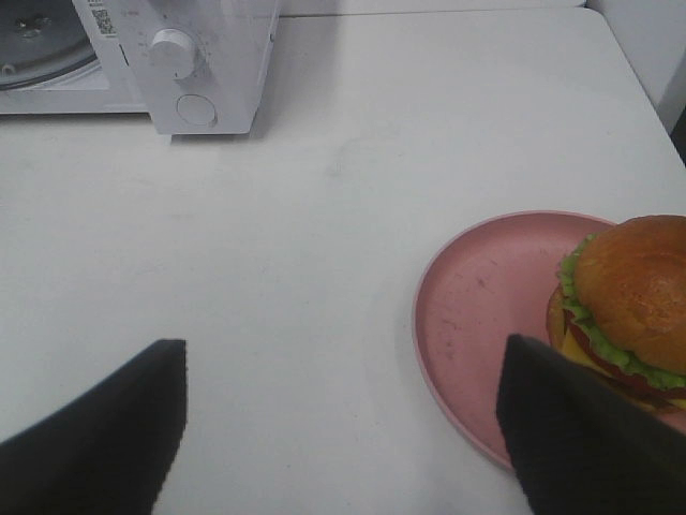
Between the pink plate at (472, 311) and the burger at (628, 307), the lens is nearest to the burger.
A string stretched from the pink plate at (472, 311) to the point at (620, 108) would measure twelve inches.
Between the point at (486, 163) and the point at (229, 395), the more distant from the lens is the point at (486, 163).
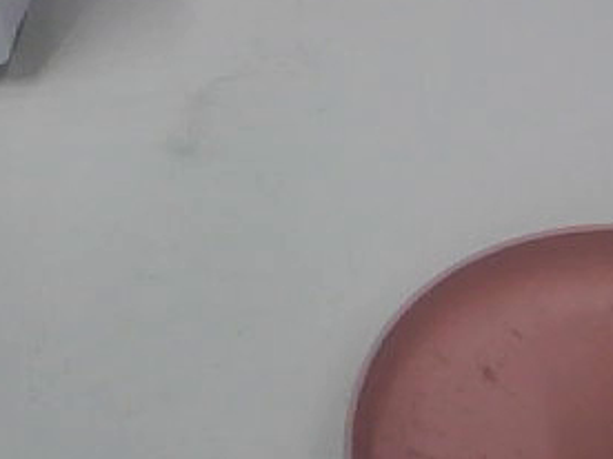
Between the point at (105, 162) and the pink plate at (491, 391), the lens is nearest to the pink plate at (491, 391).
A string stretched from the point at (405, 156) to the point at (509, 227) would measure two inches.
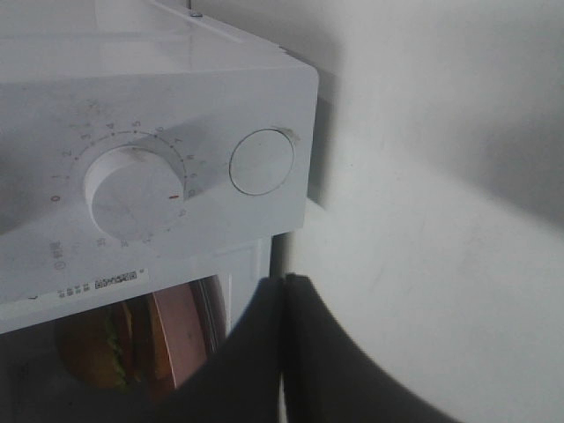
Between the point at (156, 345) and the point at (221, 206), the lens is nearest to the point at (221, 206).
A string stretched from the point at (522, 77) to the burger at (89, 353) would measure fifteen inches.
